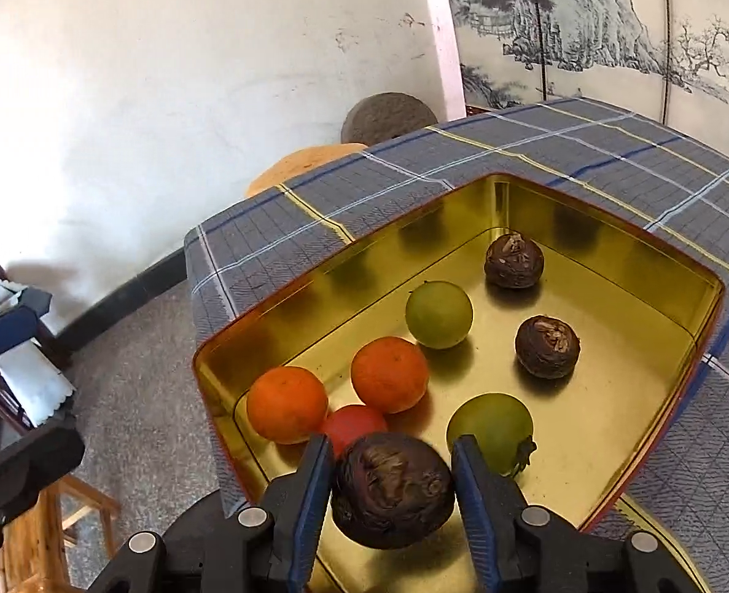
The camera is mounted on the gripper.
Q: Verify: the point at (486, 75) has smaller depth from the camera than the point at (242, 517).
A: Nope
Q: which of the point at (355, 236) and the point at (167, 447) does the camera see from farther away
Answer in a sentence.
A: Ranking the point at (355, 236) and the point at (167, 447) by depth, the farther comes out as the point at (167, 447).
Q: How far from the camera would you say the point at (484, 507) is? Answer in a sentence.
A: The camera is separated from the point at (484, 507) by 7.4 cm.
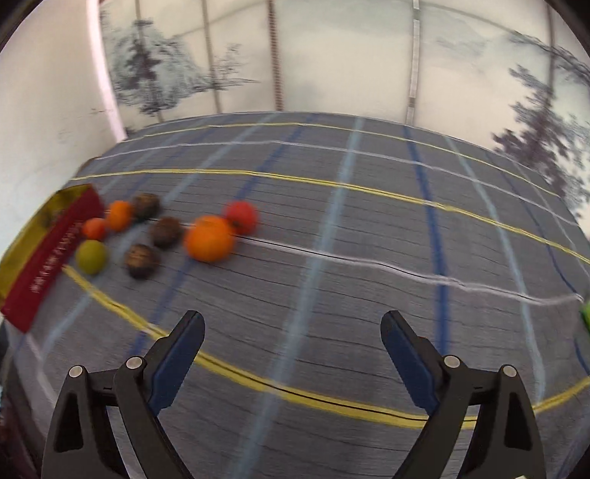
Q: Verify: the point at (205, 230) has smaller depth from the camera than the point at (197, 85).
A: Yep
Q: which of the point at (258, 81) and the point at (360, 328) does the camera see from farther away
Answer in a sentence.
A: Ranking the point at (258, 81) and the point at (360, 328) by depth, the farther comes out as the point at (258, 81).
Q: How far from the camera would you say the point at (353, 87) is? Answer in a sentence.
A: The camera is separated from the point at (353, 87) by 68.7 cm.
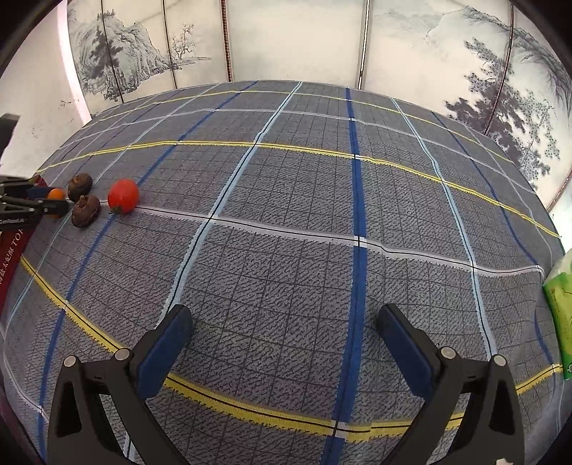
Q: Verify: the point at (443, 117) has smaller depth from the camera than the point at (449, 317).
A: Nope
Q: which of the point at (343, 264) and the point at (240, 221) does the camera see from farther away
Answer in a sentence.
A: Ranking the point at (343, 264) and the point at (240, 221) by depth, the farther comes out as the point at (240, 221).
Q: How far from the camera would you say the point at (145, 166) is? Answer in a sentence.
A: The camera is separated from the point at (145, 166) by 20.4 cm.
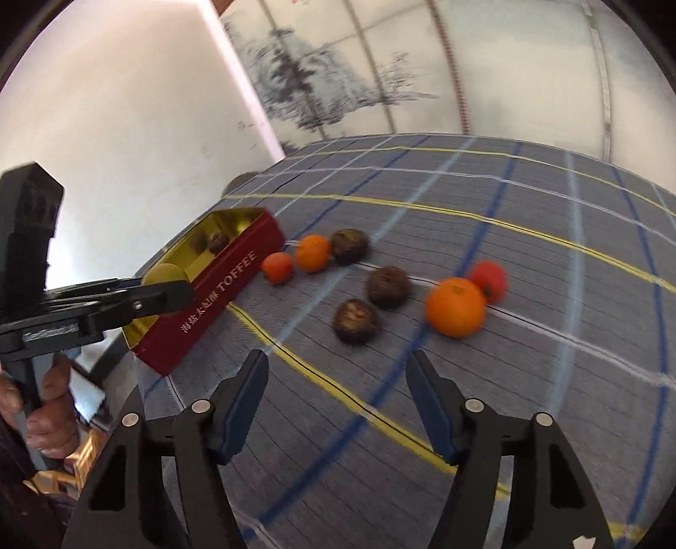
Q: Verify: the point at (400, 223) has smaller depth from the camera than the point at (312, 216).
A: Yep
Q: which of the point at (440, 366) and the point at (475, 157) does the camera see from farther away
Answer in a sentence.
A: Ranking the point at (440, 366) and the point at (475, 157) by depth, the farther comes out as the point at (475, 157).
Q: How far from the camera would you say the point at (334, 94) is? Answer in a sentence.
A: The camera is separated from the point at (334, 94) by 109.6 cm.
